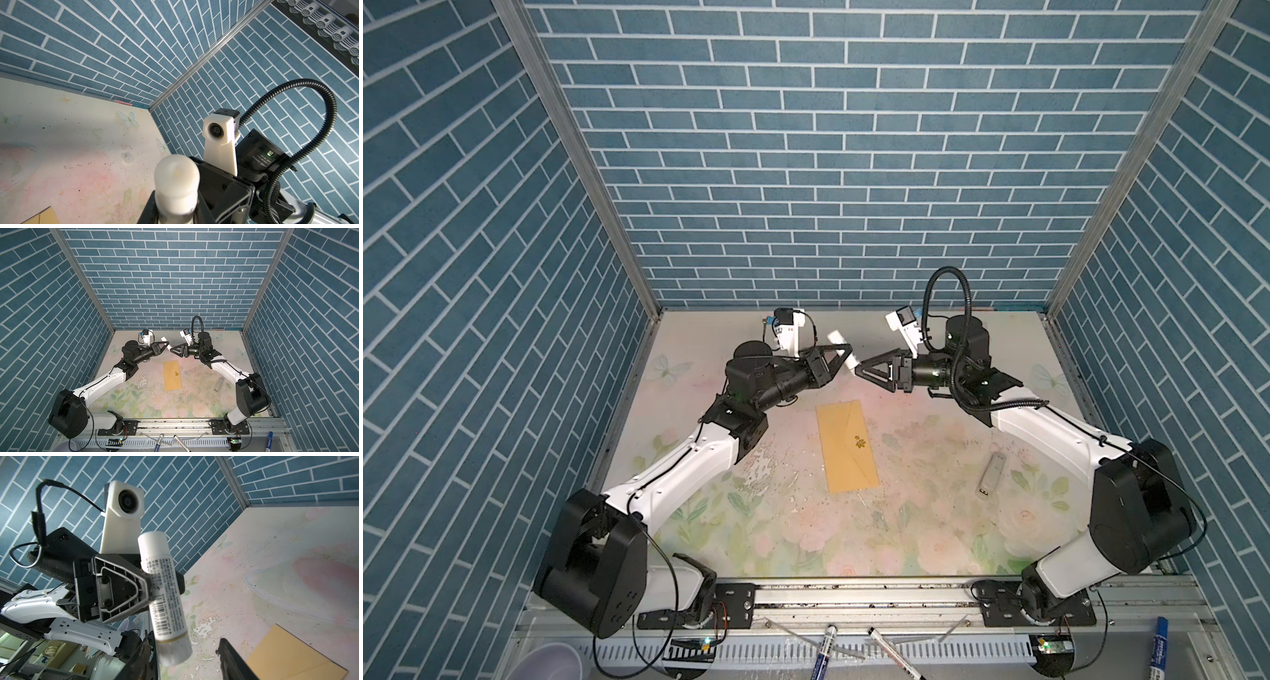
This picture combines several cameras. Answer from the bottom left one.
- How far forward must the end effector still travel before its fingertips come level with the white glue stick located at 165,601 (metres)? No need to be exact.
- around 0.01 metres
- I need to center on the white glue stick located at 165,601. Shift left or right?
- left
